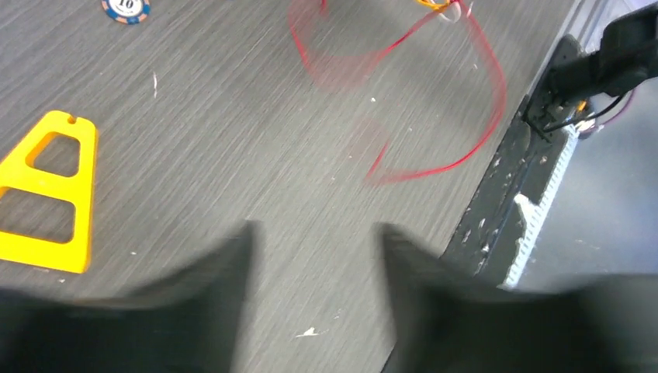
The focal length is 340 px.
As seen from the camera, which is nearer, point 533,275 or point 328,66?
point 328,66

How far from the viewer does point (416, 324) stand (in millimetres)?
89

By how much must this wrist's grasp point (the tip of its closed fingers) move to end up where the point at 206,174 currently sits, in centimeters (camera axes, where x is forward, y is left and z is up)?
(18.2, 11.8, 3.1)

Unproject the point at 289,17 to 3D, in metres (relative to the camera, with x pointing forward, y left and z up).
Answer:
(0.383, 0.045, 0.194)

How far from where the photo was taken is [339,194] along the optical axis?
38.2cm

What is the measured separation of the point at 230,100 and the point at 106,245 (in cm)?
17.8

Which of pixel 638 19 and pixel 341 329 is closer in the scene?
pixel 341 329

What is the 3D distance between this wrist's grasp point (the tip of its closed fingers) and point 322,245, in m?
0.22

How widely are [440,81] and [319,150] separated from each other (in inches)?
8.18

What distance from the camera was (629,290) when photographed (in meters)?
0.03

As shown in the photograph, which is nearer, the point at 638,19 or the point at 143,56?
the point at 143,56

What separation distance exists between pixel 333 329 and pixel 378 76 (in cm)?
30.4

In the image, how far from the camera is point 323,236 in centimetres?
37.0

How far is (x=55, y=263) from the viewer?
266mm

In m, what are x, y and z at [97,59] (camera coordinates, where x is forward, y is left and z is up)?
(0.306, 0.213, 0.118)

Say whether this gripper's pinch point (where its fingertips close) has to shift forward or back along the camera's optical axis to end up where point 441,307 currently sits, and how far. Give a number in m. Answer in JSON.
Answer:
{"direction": "back", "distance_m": 0.078}

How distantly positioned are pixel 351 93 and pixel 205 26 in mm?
175

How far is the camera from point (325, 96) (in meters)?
0.39

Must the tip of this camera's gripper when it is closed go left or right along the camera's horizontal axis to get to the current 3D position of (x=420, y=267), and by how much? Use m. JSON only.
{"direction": "right", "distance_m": 0.028}

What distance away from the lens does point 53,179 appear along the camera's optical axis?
10.69 inches

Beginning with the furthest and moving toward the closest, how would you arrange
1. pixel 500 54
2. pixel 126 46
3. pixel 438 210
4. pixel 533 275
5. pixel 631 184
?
pixel 631 184 → pixel 500 54 → pixel 533 275 → pixel 438 210 → pixel 126 46

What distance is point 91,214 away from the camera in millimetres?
288

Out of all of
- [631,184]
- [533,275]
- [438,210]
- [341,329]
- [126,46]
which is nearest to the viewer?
[126,46]

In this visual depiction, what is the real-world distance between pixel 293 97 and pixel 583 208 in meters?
0.50

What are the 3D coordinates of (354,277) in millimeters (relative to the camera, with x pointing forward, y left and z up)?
(378, -29, -101)

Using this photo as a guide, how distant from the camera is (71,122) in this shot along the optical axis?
28.4 centimetres

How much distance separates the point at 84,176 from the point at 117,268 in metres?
0.09
